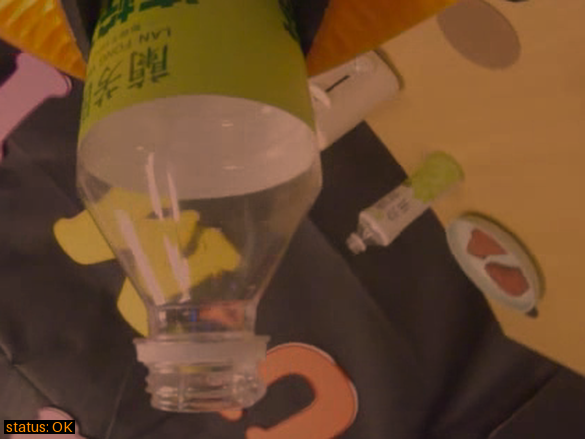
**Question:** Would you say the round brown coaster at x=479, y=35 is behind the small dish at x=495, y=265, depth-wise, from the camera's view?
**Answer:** No

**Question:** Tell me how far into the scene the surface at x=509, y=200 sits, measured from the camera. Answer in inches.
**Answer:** 24.6

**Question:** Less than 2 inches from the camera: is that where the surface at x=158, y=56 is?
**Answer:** No

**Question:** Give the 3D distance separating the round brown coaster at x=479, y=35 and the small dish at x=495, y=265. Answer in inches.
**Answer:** 19.1

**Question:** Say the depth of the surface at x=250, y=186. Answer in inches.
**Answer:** 4.0

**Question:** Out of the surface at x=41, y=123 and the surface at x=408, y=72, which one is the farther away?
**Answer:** surface at x=41, y=123

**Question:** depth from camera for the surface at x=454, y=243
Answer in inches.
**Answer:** 32.2

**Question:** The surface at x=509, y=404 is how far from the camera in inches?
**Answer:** 37.7

